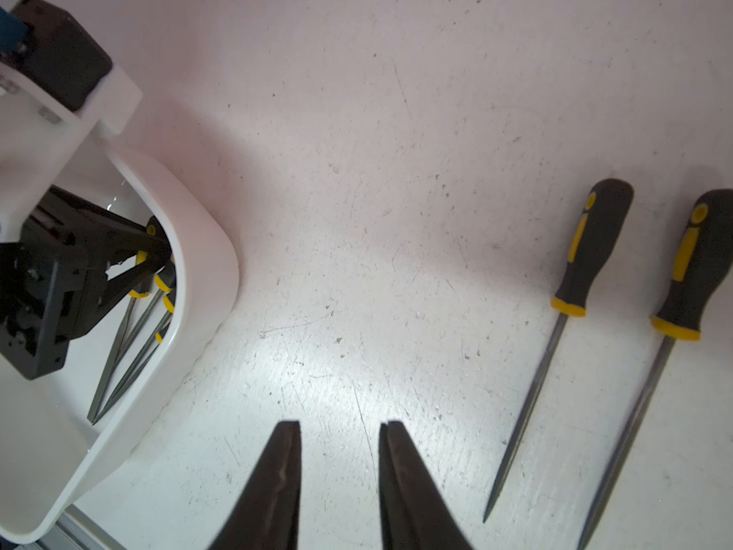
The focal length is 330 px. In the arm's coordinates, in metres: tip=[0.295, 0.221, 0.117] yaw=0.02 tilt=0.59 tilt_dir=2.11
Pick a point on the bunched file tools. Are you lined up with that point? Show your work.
Bunched file tools: pixel (105, 371)
Spot straight below the gripper: (405, 350)
Error right in the picture ≈ -0.248 m
Error up in the picture ≈ -0.036 m
Picture right, in the arm's axes = (cos(yaw), sin(yaw)) = (cos(0.02), sin(0.02)) = (1.000, 0.020)
Picture up, in the arm's axes = (-sin(yaw), cos(yaw)) = (-0.020, 1.000)
Move = error right · picture right + error up · picture up = -0.248 · (1.000, 0.020) + (-0.036) · (-0.020, 1.000) = (-0.247, -0.041) m
Target = tip + move = (0.295, 0.221) + (-0.247, -0.041) = (0.048, 0.180) m
Length of the move = √((-0.247)² + (-0.041)²) = 0.250 m
Lined up (within 0.02 m)? 0.250 ≥ 0.02, so no
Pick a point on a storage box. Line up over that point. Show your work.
Storage box: pixel (216, 242)
Spot straight below the gripper: (405, 350)
Error right in the picture ≈ -0.113 m
Error up in the picture ≈ 0.060 m
Picture right, in the arm's axes = (cos(yaw), sin(yaw)) = (cos(0.02), sin(0.02)) = (1.000, 0.020)
Picture up, in the arm's axes = (-sin(yaw), cos(yaw)) = (-0.020, 1.000)
Move = error right · picture right + error up · picture up = -0.113 · (1.000, 0.020) + 0.060 · (-0.020, 1.000) = (-0.114, 0.058) m
Target = tip + move = (0.295, 0.221) + (-0.114, 0.058) = (0.181, 0.279) m
Length of the move = √((-0.114)² + 0.058²) = 0.128 m
Already lined up (within 0.02 m)? 0.128 ≥ 0.02, so no
